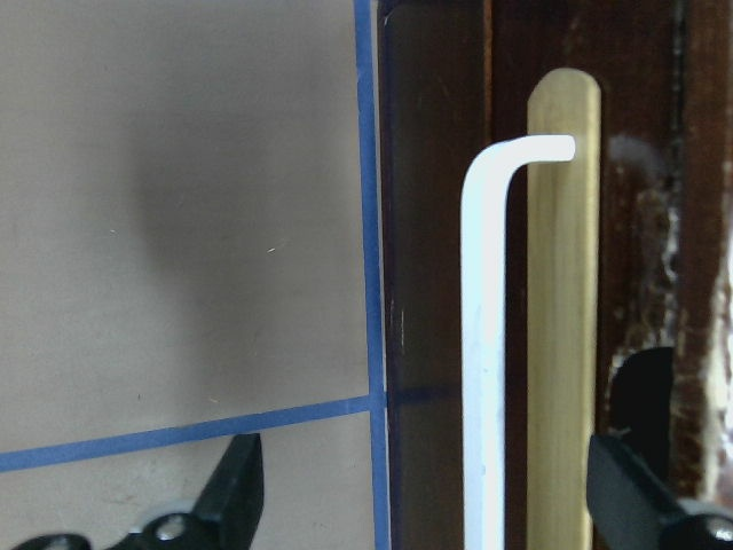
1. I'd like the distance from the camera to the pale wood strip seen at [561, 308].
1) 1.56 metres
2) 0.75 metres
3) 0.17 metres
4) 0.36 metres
3)
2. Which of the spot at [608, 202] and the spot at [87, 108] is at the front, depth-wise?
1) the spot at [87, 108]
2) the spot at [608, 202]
2)
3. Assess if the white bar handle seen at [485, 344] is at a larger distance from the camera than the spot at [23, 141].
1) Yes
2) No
2)
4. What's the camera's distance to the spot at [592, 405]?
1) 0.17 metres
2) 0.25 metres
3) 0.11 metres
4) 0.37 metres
1)
